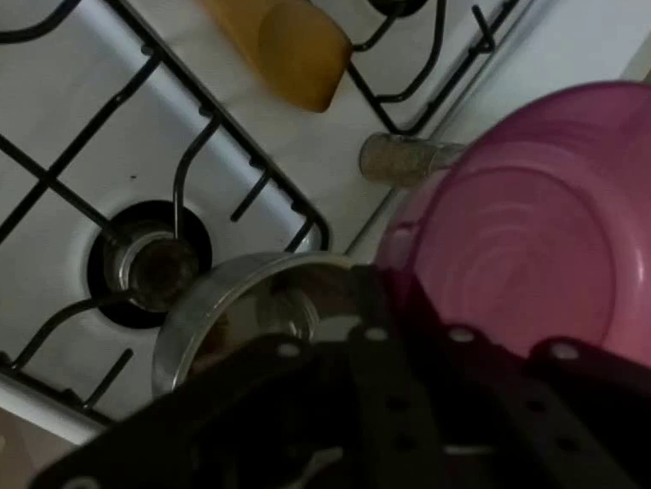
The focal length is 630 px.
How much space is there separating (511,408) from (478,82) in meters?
0.547

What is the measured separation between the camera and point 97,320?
17.43 inches

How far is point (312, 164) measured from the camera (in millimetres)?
504

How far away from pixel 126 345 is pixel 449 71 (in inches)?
14.77

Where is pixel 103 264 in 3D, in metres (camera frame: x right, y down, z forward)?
(-0.160, 0.015, 0.437)

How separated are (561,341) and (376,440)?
0.054 m

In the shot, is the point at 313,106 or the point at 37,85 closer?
the point at 37,85

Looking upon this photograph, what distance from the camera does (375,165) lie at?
20.57 inches

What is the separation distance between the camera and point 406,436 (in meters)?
0.092

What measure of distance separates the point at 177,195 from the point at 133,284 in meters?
0.072

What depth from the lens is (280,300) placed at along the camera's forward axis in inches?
17.60

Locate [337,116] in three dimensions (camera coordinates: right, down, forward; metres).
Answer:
(0.009, -0.103, 0.507)

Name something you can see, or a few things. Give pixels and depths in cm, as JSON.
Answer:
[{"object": "spice bottle", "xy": [395, 160], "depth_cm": 50.8}, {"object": "wooden spoon", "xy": [302, 49], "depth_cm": 45.3}]

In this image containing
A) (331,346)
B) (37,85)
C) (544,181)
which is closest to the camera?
(331,346)

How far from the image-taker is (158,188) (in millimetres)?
448

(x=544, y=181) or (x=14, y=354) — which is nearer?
(x=544, y=181)

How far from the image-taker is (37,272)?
40.5cm

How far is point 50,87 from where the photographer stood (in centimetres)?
37.9
